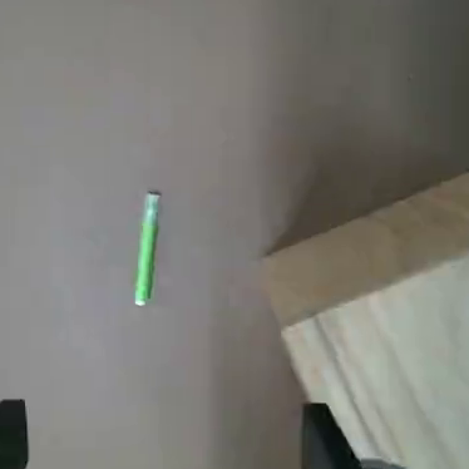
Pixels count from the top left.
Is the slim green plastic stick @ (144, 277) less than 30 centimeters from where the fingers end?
No.
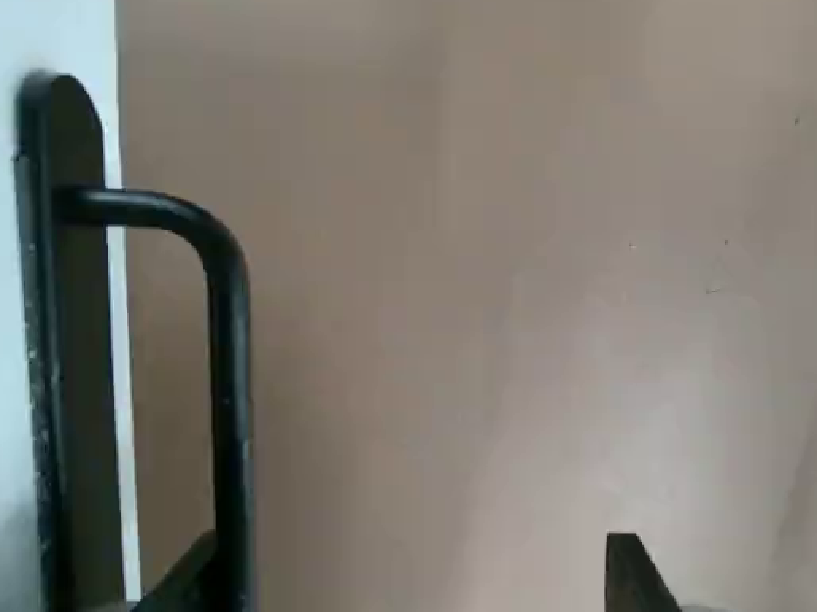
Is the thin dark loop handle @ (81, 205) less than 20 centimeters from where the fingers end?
Yes.
